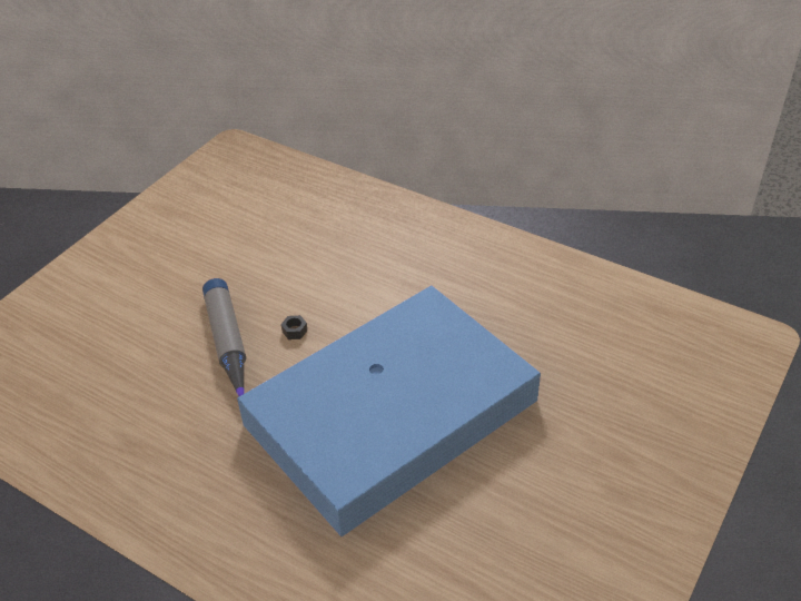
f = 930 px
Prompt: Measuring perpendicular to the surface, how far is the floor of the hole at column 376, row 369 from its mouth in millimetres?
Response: 4

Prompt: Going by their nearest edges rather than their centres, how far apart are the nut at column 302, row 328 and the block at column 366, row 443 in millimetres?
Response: 40

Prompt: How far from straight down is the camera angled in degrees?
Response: 46

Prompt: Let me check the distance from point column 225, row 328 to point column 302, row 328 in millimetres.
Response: 54

